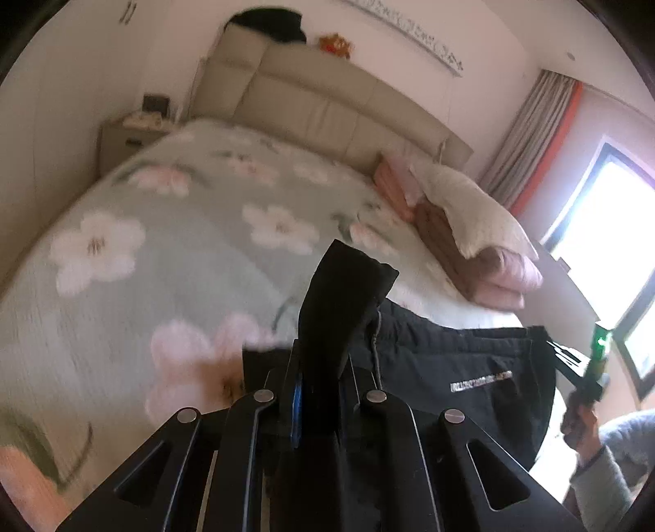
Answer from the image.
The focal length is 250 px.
From where this photo was taken, how far away is the spot at <424, 83>, in inches?
50
closest to cam between the spot at <260, 216> and the spot at <407, 70>?
spot at <260, 216>
What distance is the spot at <210, 122> from the camera at, in inches?
41
